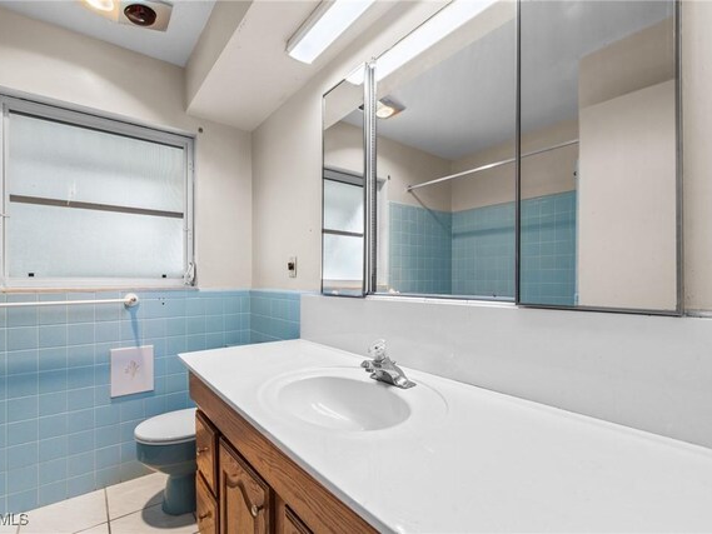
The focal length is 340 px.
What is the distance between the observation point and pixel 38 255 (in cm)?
166

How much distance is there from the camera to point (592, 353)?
2.42ft

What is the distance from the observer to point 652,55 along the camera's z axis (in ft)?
2.30

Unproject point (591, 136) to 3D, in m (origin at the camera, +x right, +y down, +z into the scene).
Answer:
(0.54, -0.30, 0.81)

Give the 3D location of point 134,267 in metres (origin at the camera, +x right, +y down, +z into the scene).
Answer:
(-1.31, 0.00, 1.95)

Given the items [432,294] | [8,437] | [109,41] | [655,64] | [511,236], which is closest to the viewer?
[655,64]

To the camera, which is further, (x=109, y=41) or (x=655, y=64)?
(x=109, y=41)

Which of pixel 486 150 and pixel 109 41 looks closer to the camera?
pixel 486 150

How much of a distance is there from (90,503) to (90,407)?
448 mm

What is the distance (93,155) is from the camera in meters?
1.83

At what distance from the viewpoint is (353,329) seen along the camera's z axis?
1.36 meters

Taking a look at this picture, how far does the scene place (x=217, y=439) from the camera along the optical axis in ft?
3.46

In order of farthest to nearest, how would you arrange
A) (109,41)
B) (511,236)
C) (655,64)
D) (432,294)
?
(109,41), (432,294), (511,236), (655,64)

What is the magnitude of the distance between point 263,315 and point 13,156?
148 centimetres

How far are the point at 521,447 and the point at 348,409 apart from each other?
22.1 inches

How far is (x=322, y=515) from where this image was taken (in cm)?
57

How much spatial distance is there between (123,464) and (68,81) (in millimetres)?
2016

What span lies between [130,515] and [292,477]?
4.93ft

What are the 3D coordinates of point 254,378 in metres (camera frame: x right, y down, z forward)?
(-0.32, 0.34, 1.04)

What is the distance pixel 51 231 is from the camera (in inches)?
67.3

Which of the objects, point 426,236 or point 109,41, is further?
point 109,41

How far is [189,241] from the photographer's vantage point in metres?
2.11

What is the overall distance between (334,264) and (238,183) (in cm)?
112
